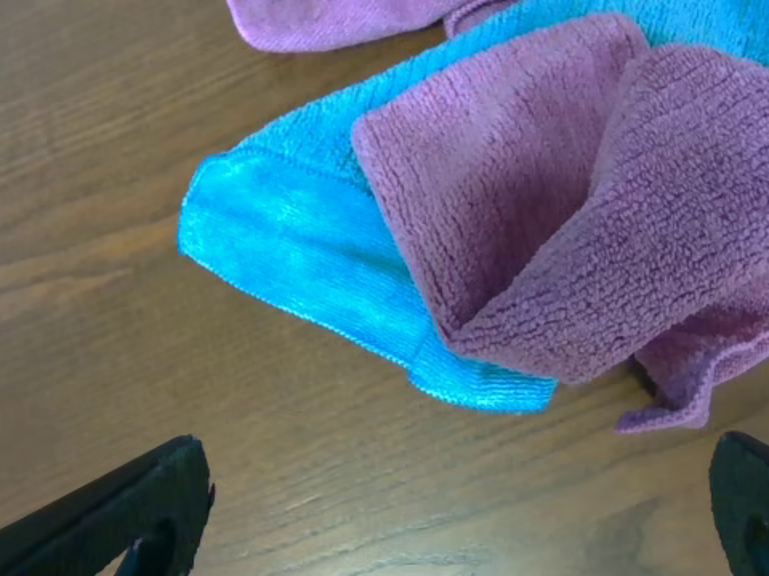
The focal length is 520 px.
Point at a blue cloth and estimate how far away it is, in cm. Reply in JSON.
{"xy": [284, 231], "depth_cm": 24.2}
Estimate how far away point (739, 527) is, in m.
0.086
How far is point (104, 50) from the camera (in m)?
0.287
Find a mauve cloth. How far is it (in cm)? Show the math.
Location: (651, 215)
Edges: (658, 426), (662, 47)
Size in pixels = sqrt((662 - 658)^2 + (426 - 47)^2) = 379 px
Real size: about 11.4 cm
Distance from the camera = focal length * real size / size in pixels = 520 * 11.4 / 379 = 15.6 cm
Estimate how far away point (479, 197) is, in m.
0.188
